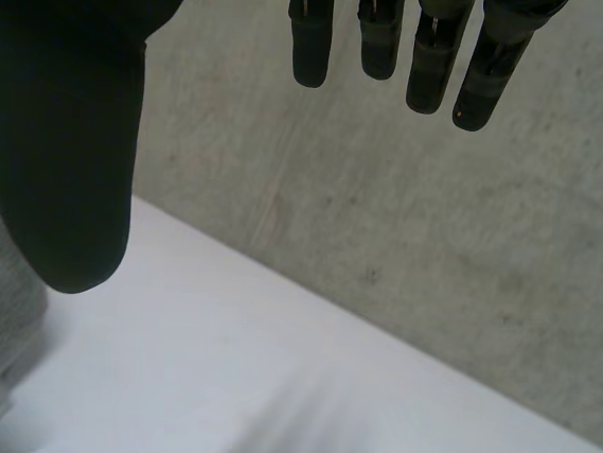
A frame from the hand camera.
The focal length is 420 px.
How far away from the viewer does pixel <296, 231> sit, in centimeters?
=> ~70.3 cm
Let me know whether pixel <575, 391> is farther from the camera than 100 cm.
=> Nope
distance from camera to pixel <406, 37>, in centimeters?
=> ~60.9 cm
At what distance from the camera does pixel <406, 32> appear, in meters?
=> ~0.608 m
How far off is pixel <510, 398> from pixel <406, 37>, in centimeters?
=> ~55.0 cm
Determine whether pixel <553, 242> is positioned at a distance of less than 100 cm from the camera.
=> Yep
